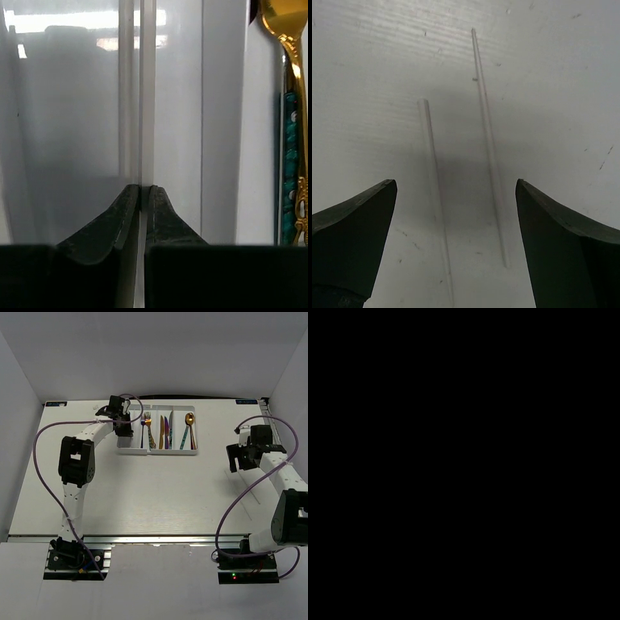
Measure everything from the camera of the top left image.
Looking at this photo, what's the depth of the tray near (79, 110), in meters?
Roughly 0.145 m
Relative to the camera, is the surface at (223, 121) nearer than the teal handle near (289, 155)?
Yes
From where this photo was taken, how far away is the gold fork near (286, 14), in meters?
Roughly 0.147 m
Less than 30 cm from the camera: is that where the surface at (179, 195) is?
Yes
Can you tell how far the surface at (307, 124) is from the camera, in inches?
Roughly 6.4 in
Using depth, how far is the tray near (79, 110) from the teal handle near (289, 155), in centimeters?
Roughly 11.1 cm
